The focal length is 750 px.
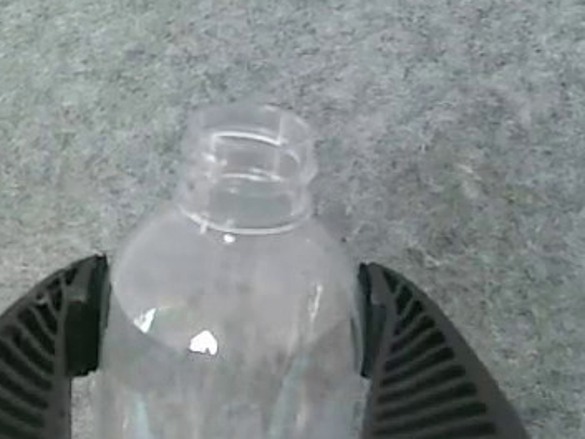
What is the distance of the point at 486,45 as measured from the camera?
261mm

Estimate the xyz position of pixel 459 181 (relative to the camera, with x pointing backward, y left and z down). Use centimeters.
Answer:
(-24.2, -5.3, -1.2)

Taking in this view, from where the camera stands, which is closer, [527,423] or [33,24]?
[527,423]

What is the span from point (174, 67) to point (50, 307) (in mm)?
182

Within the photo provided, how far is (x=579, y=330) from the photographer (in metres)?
0.22

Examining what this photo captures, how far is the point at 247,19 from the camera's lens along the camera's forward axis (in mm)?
288

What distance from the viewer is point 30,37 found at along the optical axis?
1.007ft

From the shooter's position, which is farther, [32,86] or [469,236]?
[32,86]

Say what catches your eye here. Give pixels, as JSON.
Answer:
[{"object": "uncapped bottle", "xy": [244, 171]}]

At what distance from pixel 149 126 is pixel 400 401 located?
0.19 metres

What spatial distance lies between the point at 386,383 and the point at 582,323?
130 mm

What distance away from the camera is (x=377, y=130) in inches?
10.07

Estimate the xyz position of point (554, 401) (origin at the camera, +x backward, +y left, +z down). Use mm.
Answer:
(-211, -69, 48)

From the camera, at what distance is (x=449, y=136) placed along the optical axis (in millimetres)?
249

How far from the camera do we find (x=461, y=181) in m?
0.24

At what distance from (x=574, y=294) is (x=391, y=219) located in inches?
2.19

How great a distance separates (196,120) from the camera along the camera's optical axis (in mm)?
271

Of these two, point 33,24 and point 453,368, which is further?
point 33,24
